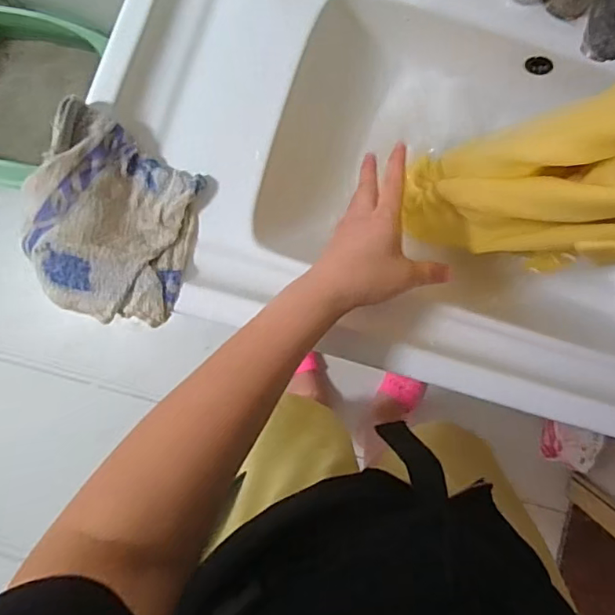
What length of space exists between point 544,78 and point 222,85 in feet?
1.15

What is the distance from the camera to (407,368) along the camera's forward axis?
46.4 cm

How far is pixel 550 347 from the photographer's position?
485 millimetres

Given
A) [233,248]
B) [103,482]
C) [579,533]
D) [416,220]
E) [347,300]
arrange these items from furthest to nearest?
[579,533] → [416,220] → [233,248] → [347,300] → [103,482]

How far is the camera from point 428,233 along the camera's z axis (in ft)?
1.81

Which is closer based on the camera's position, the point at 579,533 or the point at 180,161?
the point at 180,161

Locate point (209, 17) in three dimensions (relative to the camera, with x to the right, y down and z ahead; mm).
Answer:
(-96, -281, 472)

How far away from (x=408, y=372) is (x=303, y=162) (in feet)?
0.82

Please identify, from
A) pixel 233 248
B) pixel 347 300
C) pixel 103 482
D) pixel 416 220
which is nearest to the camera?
pixel 103 482

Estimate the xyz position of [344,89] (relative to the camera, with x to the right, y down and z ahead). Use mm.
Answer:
(41, -245, 540)

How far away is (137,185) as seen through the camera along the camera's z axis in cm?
47.3

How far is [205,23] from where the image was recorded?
0.47 metres

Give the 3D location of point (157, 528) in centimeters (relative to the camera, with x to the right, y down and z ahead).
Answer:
(-7.6, 11.3, 30.6)

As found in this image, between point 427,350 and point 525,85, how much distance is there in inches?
12.84

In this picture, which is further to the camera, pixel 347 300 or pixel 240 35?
pixel 240 35

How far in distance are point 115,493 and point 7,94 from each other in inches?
53.73

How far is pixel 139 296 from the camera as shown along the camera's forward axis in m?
0.45

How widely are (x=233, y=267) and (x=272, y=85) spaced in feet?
0.60

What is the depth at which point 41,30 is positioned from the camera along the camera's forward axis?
1.30m

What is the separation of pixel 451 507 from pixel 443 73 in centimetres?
45.4

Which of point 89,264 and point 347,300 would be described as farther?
point 89,264

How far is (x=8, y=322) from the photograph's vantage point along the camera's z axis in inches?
51.52

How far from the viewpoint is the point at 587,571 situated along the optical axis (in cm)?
152.3
